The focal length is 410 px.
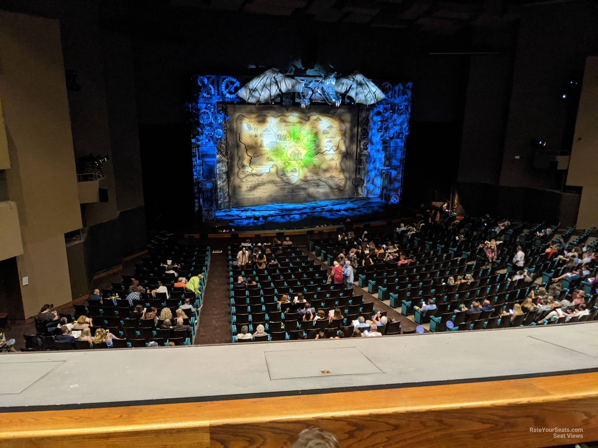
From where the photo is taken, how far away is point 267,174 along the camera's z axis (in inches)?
790

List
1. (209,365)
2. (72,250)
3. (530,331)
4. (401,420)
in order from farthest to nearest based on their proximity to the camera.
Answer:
(72,250)
(530,331)
(209,365)
(401,420)

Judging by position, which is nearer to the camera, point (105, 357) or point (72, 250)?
point (105, 357)

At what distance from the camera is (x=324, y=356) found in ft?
5.23

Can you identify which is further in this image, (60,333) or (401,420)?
(60,333)

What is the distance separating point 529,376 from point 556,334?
622mm

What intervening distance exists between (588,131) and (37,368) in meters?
21.7

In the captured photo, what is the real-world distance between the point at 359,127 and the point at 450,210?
6.92 metres

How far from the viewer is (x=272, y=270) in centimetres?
1209

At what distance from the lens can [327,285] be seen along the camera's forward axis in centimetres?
1047

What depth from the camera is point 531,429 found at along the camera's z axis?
49.4 inches

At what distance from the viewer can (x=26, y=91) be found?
388 inches

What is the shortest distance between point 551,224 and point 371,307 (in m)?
14.6

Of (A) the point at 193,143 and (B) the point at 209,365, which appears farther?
(A) the point at 193,143

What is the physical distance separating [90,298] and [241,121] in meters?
11.8

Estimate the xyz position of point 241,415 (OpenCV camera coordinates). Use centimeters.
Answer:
(-16, 54, 115)

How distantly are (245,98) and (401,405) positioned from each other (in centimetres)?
1778

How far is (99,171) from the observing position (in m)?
13.9

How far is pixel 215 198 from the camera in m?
18.5

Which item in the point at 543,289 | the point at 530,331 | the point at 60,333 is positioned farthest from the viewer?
the point at 543,289

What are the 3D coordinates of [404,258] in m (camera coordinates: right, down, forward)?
(3.31, 1.08, 12.91)

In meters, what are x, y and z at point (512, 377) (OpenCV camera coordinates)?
(0.71, 0.51, 1.38)

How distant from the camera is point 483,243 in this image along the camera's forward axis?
14.5 meters
